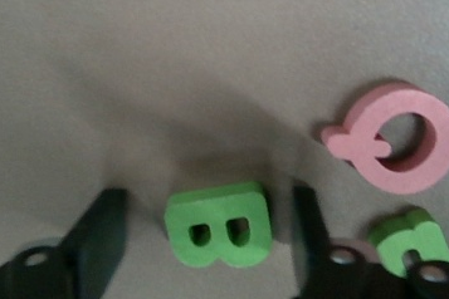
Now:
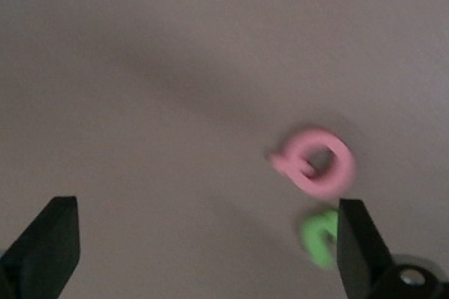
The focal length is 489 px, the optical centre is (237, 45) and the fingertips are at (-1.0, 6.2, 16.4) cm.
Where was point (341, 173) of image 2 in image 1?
[438, 156]
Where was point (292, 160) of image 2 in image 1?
[359, 136]
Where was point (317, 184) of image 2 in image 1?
[399, 173]
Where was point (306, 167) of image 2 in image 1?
[382, 147]
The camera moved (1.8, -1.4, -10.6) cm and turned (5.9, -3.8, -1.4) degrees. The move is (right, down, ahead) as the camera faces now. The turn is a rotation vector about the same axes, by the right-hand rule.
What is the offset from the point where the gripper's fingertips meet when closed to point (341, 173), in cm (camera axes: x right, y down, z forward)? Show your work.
Same point in image 1: (438, 156)
Lens distortion: small
Corrected for the turn = (438, 156) rotated by (-5.9, 3.8, 1.4) degrees = (480, 220)
Shift in x = 480 - 341 = 139 px
Pixels from centre = 480 - 237 = 243 px
Depth = (focal length × move right - pixels from centre × move ahead) / shift = (489 × 1.8 - 243 × (-10.6)) / 139 = (880.2 - (-2575.8)) / 139 = 3456 / 139 = 24.9 cm
Right of the camera = (x - centre x) × depth / focal length = (341 - 237) × 24.9 / 489 = 5.3 cm
Down from the camera = (y - centre y) × depth / focal length = (173 - 45) × 24.9 / 489 = 6.5 cm
Offset = (right, down, depth) - fingertips = (5.3, 6.5, 24.9) - (-1.0, 6.2, 16.4) = (6.3, 0.3, 8.5) cm
Between the fingers? no
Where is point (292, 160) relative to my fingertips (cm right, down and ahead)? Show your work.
Same point in image 1: (359, 136)
Lens distortion: small
Corrected for the turn = (359, 136) rotated by (-5.9, 3.8, 1.4) degrees = (395, 195)
Shift in x = 395 - 292 = 103 px
Pixels from centre = 395 - 237 = 158 px
Depth = (focal length × move right - pixels from centre × move ahead) / shift = (489 × 1.8 - 158 × (-10.6)) / 103 = (880.2 - (-1674.8)) / 103 = 2555 / 103 = 24.8 cm
Right of the camera = (x - centre x) × depth / focal length = (292 - 237) × 24.8 / 489 = 2.8 cm
Down from the camera = (y - centre y) × depth / focal length = (160 - 45) × 24.8 / 489 = 5.8 cm
Offset = (right, down, depth) - fingertips = (2.8, 5.8, 24.8) - (-1.0, 6.2, 16.4) = (3.8, -0.4, 8.4) cm
Between the fingers? no
